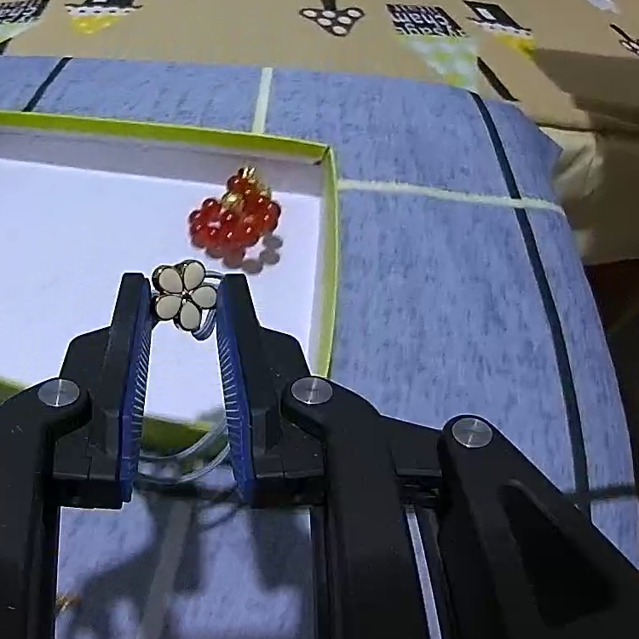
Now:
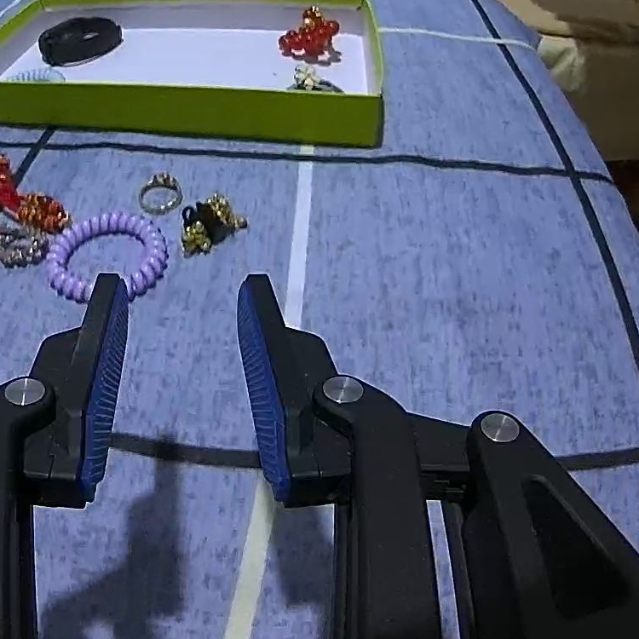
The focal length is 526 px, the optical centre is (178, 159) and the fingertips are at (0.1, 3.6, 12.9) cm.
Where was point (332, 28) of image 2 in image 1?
[267, 211]
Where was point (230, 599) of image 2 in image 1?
out of view
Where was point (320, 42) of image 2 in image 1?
[251, 232]
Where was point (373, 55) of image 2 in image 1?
[326, 249]
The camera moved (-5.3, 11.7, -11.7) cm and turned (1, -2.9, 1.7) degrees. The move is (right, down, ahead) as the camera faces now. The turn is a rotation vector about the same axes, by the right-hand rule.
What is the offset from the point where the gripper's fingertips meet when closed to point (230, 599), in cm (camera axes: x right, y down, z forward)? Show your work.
Same point in image 1: out of view, so can't triangulate
Depth ~ 11.1 cm
Right of the camera ~ 1.5 cm
Down from the camera ~ 12.6 cm
From the fingertips = (right, down, depth) - fingertips = (1.5, 12.6, 11.1) - (0.1, 3.6, 12.9) = (1.4, 9.0, -1.8) cm
Would closing now pinch that exact spot? no
